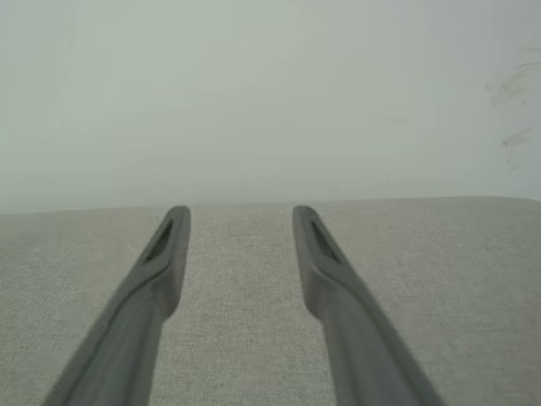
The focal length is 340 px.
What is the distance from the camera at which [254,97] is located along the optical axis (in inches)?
23.61

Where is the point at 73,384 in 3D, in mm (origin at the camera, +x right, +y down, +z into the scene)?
(-35, 33, 58)

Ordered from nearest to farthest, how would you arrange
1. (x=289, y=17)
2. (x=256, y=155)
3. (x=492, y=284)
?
1. (x=492, y=284)
2. (x=289, y=17)
3. (x=256, y=155)

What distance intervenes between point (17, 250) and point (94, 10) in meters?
0.414

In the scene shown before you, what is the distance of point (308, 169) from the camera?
2.162 ft

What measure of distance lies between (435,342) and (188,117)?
1.709ft

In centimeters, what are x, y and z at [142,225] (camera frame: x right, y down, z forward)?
(-17.0, 3.0, 43.7)

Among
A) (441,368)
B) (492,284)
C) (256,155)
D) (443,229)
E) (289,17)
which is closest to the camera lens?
(441,368)

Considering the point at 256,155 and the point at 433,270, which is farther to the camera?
the point at 256,155

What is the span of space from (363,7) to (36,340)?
59.9 centimetres

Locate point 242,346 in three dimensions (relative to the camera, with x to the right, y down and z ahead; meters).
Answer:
(-0.021, 0.106, 0.252)

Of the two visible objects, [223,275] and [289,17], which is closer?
[223,275]

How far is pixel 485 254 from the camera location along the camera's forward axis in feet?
1.145

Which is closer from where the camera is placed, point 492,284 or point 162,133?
point 492,284

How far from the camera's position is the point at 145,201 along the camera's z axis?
702mm

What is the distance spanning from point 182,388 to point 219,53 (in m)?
0.510

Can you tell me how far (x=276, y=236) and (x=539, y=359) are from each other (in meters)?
0.244

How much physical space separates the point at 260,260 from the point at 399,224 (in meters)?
0.177

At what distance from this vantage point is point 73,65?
1.907ft

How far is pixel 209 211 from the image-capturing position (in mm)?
472

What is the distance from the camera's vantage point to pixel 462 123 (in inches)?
24.07

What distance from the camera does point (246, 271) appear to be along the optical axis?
334mm

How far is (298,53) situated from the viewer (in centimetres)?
56.5
